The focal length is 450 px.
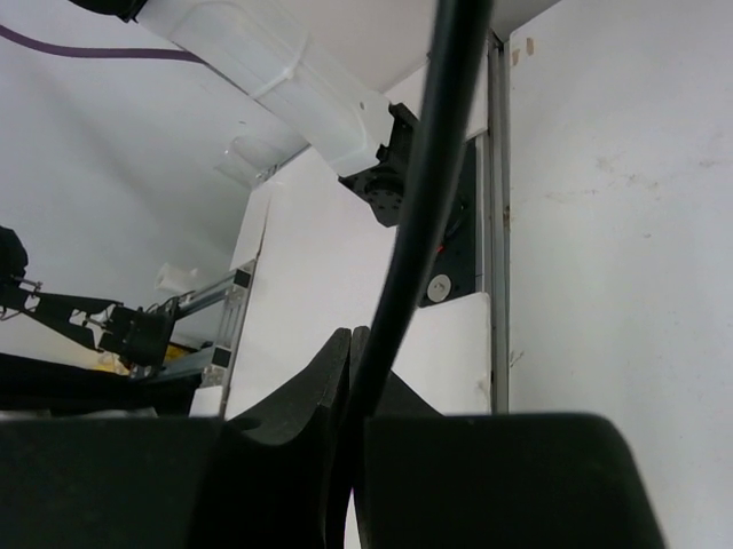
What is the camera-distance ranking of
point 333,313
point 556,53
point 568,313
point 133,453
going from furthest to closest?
1. point 333,313
2. point 556,53
3. point 568,313
4. point 133,453

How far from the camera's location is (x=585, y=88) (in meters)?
0.429

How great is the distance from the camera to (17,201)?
115.1 centimetres

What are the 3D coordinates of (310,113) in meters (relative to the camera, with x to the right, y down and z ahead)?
(-0.045, -0.127, 0.349)

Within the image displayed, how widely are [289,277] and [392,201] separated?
0.354m

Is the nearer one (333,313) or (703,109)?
(703,109)

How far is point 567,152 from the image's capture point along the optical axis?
1.364 feet

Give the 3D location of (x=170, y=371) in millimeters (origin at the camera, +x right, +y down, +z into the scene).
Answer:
(-415, 196, 941)

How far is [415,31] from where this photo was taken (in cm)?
64.0

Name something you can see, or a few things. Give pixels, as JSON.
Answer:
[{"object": "cable", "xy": [424, 195]}]

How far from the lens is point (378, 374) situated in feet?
0.263

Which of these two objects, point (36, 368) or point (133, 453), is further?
point (36, 368)

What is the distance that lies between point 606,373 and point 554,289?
0.266 ft

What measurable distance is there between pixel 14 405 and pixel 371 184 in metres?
0.882

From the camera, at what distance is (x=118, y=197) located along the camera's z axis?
113.4 cm

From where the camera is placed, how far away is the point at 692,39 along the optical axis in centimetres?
36.7

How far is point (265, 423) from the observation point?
0.072m

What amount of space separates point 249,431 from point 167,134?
3.318 feet
